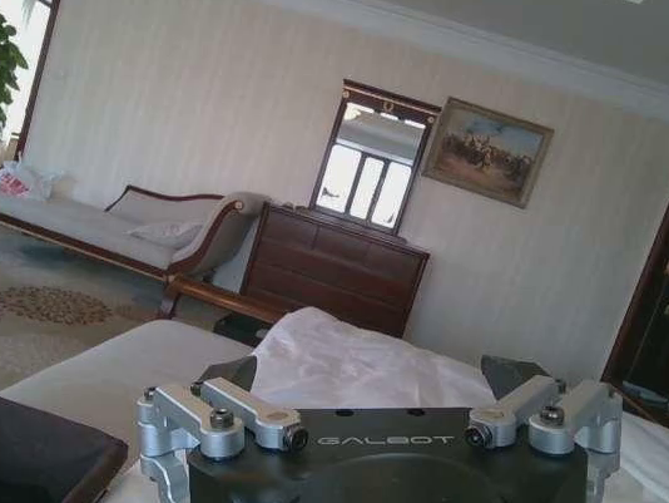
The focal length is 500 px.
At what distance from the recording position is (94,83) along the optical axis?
3699mm

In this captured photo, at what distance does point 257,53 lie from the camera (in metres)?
3.60

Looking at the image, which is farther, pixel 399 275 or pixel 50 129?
pixel 50 129

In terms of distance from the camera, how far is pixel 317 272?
10.662 ft

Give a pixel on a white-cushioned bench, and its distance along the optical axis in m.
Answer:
(105, 225), 3.265 m

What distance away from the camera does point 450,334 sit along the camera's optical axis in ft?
11.88

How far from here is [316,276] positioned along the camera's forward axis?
325.3 cm

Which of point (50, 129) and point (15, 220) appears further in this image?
point (50, 129)

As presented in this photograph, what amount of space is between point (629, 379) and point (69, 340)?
3499 mm

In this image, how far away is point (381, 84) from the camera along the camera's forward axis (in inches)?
139.35

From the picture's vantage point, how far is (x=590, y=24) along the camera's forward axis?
2.83 metres

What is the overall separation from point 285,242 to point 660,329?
2626mm

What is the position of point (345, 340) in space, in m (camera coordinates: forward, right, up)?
(1.582, 0.034, -0.284)

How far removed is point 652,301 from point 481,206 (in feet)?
4.35

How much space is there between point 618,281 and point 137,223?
3.49 m

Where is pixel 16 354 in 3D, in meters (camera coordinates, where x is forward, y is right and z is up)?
(2.103, -1.345, -0.435)

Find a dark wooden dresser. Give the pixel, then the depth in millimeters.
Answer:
[336, 265], 3233 millimeters

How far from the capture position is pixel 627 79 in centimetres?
336.5
